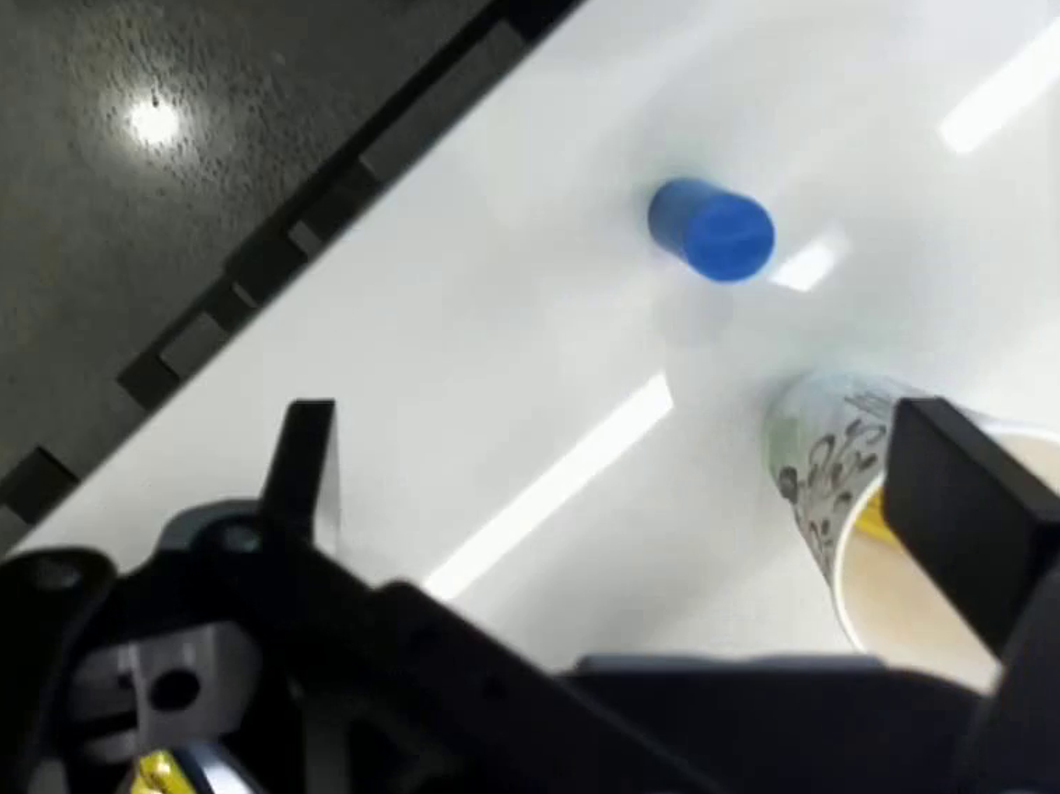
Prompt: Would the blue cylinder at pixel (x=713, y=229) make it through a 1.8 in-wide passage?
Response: yes

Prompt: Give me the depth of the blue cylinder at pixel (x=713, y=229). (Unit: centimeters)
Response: 33.0

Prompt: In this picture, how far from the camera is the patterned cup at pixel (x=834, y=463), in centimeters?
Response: 32.3

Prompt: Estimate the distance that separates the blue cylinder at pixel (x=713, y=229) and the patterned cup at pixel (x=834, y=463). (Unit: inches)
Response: 3.3

